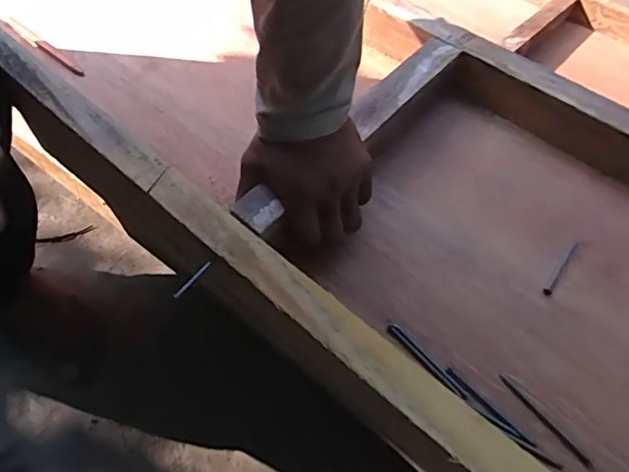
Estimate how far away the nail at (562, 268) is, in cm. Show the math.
Opposite edges: (576, 240), (544, 295)
Physical span ~ 5.7 cm
Apparent span = sqrt((576 - 544)**2 + (295 - 240)**2) = 64 px
Focal length ~ 540 px
Depth = focal length * physical span / apparent span = 540 * 5.7 / 64 = 48.1 cm
